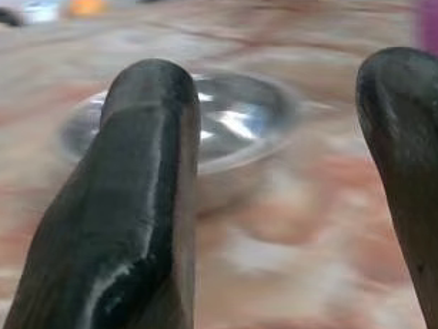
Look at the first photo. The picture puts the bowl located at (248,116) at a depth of 364 mm.
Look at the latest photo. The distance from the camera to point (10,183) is 391 mm.
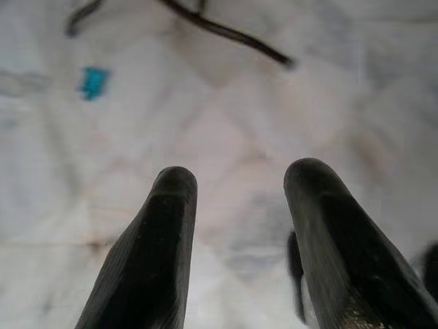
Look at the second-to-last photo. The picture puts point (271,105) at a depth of 353 mm.
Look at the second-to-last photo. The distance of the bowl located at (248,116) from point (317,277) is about 127 mm.
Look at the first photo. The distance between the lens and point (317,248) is 287 mm.
